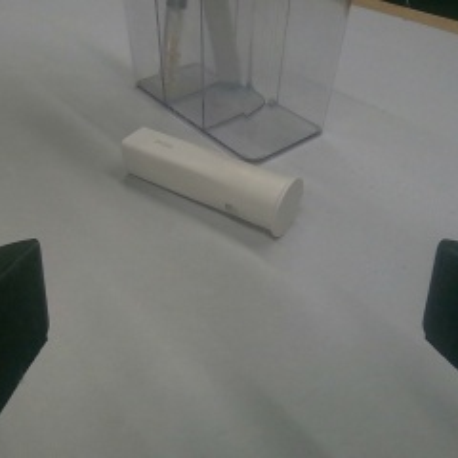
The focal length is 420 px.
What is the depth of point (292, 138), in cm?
23.3
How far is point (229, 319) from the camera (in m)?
0.153
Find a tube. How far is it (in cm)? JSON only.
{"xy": [212, 180], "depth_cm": 18.1}
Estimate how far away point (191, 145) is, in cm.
19.7
